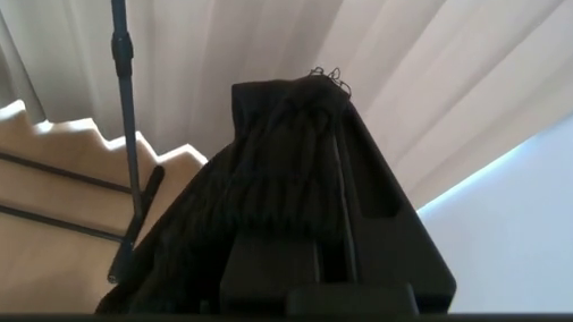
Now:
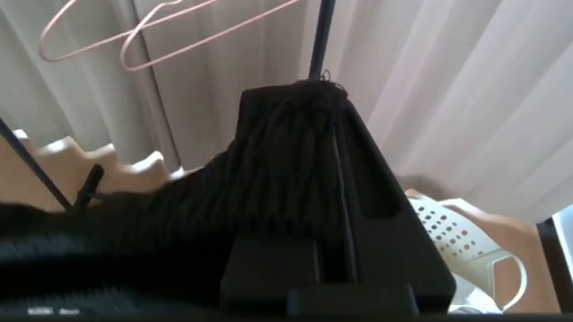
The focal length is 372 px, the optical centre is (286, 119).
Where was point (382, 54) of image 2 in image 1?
[243, 27]
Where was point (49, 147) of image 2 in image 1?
out of view
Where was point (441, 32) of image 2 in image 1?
[299, 12]
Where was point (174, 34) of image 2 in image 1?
out of view
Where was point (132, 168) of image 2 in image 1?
out of view
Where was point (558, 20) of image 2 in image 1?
[404, 19]
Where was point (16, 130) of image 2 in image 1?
out of view
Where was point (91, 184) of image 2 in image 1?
out of view
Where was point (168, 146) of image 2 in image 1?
[25, 96]
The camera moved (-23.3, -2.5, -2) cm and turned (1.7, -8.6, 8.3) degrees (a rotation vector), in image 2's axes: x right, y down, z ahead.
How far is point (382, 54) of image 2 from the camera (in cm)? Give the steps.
Same point in image 1: (243, 27)
Lens distortion: small
Corrected for the turn = (243, 27) rotated by (-1.7, 8.6, -8.3) degrees = (287, 42)
Shift in x = 287 - 382 = -95 px
Pixels from centre = 287 - 286 = 1 px
Depth = (focal length * move right - pixels from centre * move ahead) / shift = (372 * (-23.3) - 1 * (-2)) / (-95) = (-8667.6 - (-2)) / (-95) = -8665.6 / (-95) = 91.2 cm
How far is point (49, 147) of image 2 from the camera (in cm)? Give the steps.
Same point in image 1: out of view, so can't triangulate
Depth ≈ 150.7 cm
